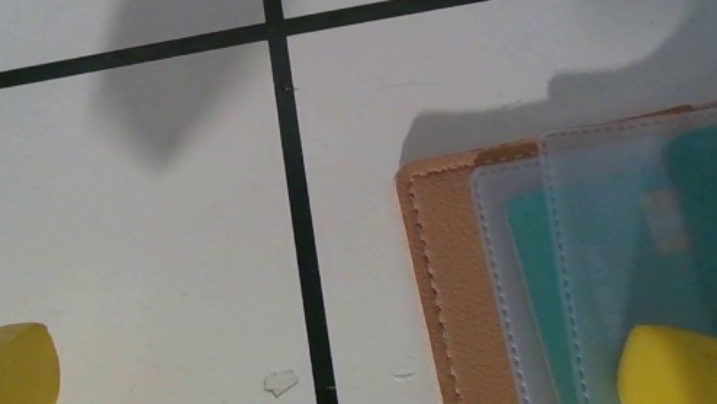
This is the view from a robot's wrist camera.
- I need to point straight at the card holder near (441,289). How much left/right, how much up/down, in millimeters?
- The offset is 19mm right and 3mm up.
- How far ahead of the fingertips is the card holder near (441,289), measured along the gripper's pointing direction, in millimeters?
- 13mm in the pointing direction.
